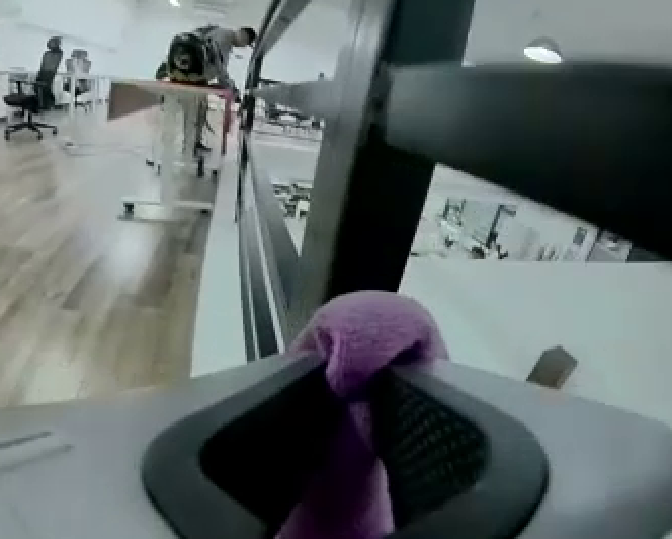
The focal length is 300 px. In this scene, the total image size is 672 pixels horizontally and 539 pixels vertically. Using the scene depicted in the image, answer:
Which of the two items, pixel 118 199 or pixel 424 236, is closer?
pixel 118 199

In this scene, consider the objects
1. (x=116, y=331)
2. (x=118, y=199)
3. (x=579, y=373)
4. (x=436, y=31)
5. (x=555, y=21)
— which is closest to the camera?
(x=436, y=31)

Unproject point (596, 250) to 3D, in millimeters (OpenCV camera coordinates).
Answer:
(6139, -182, 5852)

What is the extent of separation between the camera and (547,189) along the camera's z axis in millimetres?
76

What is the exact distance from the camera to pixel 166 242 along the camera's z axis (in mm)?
1450

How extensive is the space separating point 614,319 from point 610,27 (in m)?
5.092

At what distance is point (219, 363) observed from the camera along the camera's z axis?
836mm

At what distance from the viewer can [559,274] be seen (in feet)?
4.583

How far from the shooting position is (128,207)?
1647 mm

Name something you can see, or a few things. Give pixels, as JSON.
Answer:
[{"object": "purple cloth", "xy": [365, 333]}]

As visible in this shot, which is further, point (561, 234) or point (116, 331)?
point (561, 234)

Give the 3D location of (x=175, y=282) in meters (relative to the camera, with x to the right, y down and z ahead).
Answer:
(-0.664, 0.072, 1.203)

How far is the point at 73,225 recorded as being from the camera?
1.354 m

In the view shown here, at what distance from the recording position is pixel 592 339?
1215 millimetres

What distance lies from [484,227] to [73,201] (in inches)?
381.31

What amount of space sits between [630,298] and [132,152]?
13.171ft

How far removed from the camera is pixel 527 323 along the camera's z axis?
1581 mm

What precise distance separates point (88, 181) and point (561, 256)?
8739mm
